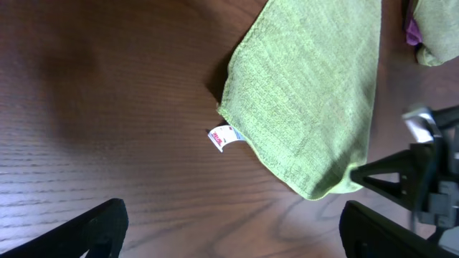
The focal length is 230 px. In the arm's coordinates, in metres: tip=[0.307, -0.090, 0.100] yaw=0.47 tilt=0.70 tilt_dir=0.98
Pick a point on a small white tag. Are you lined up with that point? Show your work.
Small white tag: pixel (224, 135)
Where the gripper would land if it went straight down: (145, 155)
Offset right in the image ≈ 0.073 m
Offset up in the image ≈ 0.010 m
Image right, in the arm's axes = (cos(yaw), sin(yaw)) = (cos(0.47), sin(0.47)) = (0.892, 0.453)
Image up, in the arm's axes = (-sin(yaw), cos(yaw)) = (-0.453, 0.892)
Move = offset right · image right + offset up · image up = 0.073 · (0.892, 0.453) + 0.010 · (-0.453, 0.892) = (0.061, 0.042) m
Target = tip + move = (0.307, -0.090) + (0.061, 0.042) = (0.368, -0.048) m
Distance to move = √(0.061² + 0.042²) = 0.074 m
Lined up (within 0.02 m)? 0.074 ≥ 0.02, so no
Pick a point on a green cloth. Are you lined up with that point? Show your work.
Green cloth: pixel (297, 104)
Where the gripper would land if it went straight down: (145, 155)
Offset right in the image ≈ 0.178 m
Offset up in the image ≈ 0.039 m
Image right, in the arm's axes = (cos(yaw), sin(yaw)) = (cos(0.47), sin(0.47)) = (0.892, 0.453)
Image up, in the arm's axes = (-sin(yaw), cos(yaw)) = (-0.453, 0.892)
Move = offset right · image right + offset up · image up = 0.178 · (0.892, 0.453) + 0.039 · (-0.453, 0.892) = (0.141, 0.115) m
Target = tip + move = (0.307, -0.090) + (0.141, 0.115) = (0.448, 0.025) m
Distance to move = √(0.141² + 0.115²) = 0.182 m
Lined up (within 0.02 m)? 0.182 ≥ 0.02, so no
